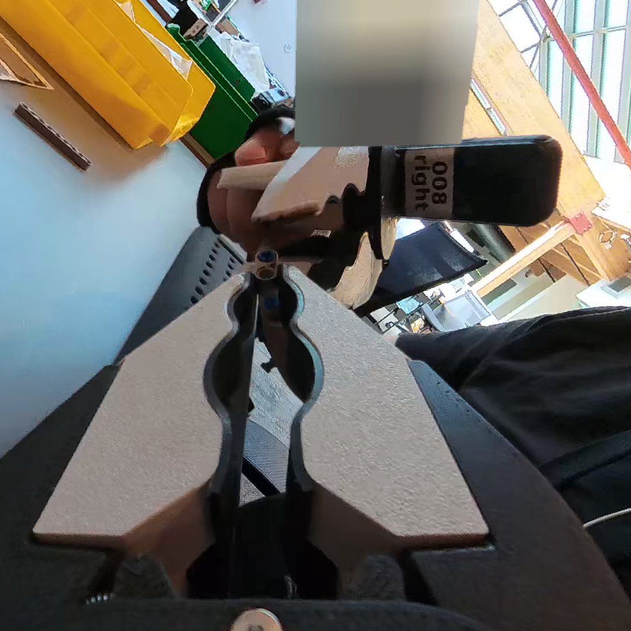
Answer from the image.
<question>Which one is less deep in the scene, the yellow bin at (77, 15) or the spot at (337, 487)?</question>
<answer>spot at (337, 487)</answer>
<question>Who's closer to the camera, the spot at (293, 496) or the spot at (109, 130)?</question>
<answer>spot at (293, 496)</answer>
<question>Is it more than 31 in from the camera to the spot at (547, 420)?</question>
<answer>no</answer>
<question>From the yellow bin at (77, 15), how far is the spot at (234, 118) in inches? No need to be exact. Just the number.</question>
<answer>16</answer>
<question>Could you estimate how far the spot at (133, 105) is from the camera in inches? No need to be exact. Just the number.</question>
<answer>20</answer>
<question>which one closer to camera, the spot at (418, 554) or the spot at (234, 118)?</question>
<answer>spot at (418, 554)</answer>
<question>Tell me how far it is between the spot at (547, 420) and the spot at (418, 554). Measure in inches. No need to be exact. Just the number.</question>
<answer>11</answer>
